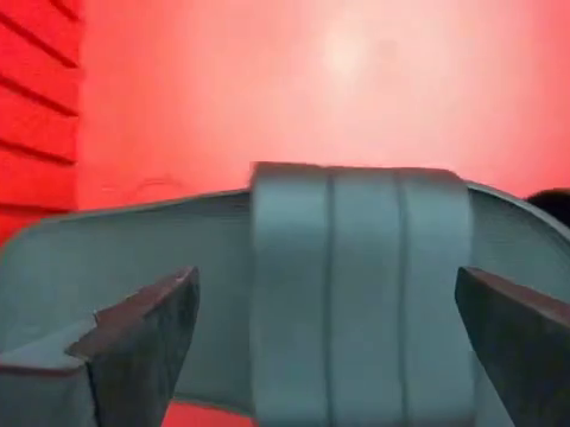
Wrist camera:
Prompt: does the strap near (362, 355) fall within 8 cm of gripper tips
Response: Yep

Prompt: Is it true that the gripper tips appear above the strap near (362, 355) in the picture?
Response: Yep

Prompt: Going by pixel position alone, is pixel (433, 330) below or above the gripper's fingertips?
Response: Below

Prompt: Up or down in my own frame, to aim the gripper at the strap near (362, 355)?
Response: Down

